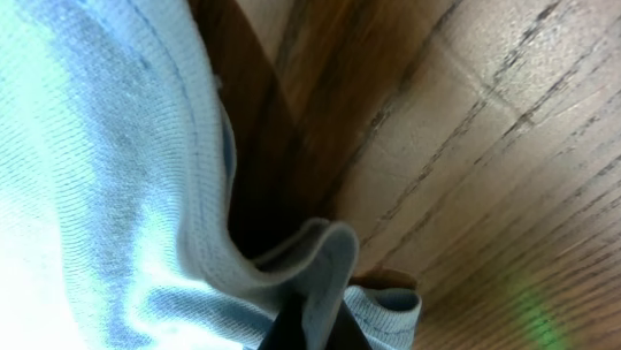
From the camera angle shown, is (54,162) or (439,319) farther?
(439,319)

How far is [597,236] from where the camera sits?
75mm

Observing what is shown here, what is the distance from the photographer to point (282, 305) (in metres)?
0.08

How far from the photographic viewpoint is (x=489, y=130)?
0.06 meters

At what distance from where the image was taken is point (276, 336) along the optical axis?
0.07 metres

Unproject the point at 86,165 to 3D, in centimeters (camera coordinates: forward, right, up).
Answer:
(6.9, -4.1, 0.2)

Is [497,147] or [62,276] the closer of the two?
[497,147]

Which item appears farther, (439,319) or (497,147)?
(439,319)

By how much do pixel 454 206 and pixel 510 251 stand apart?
0.063 feet

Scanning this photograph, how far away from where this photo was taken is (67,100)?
0.06 metres

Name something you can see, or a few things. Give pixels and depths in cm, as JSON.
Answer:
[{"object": "hem", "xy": [317, 261], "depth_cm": 8.0}]

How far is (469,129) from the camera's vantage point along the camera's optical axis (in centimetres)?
6.2

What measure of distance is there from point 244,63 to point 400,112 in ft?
0.09

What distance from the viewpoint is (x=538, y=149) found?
0.208ft

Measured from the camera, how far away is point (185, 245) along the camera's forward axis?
0.08 meters

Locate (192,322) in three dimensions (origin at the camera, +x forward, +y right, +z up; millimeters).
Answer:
(92, -29, -37)
